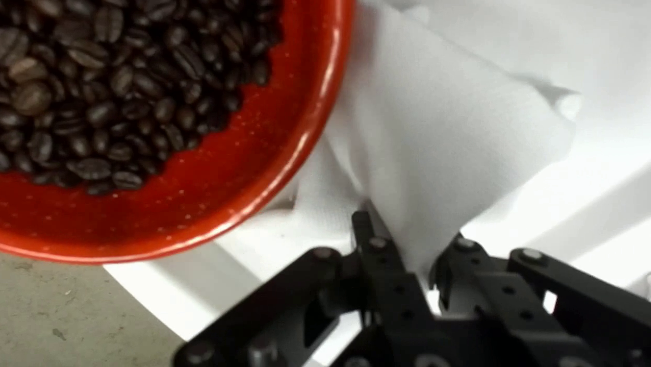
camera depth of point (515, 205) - 7.3 in.
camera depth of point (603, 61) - 6.2 in.
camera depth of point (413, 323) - 3.4 in.
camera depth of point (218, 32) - 5.3 in.
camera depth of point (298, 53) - 5.0 in.
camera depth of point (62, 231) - 5.4 in.
